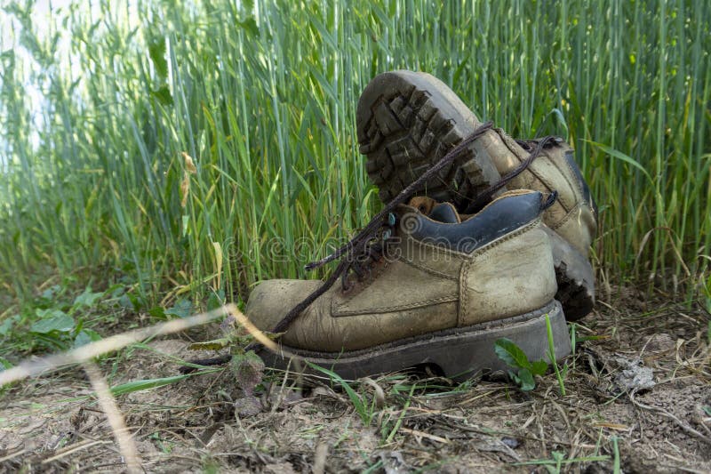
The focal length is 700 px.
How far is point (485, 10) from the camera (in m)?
0.871
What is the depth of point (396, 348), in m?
0.662
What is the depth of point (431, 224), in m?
0.653
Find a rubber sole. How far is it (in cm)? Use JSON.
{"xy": [443, 349], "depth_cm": 64.9}
